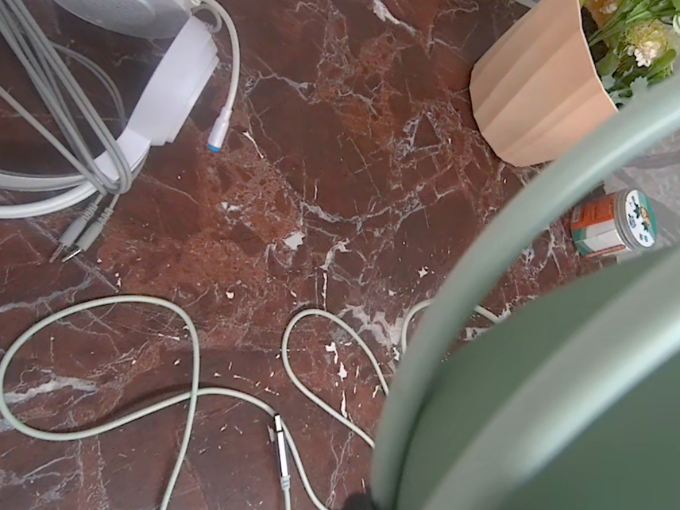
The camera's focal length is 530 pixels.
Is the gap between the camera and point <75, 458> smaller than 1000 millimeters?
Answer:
yes
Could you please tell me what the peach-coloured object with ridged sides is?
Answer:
A flower pot
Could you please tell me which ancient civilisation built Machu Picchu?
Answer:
The Inca
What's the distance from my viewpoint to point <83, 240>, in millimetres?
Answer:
approx. 410 millimeters
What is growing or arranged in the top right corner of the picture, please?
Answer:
Flowers with green leaves
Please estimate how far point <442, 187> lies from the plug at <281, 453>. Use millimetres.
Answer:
approx. 325 millimeters
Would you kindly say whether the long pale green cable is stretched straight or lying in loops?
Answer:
The pale green cable is lying in loose loops.
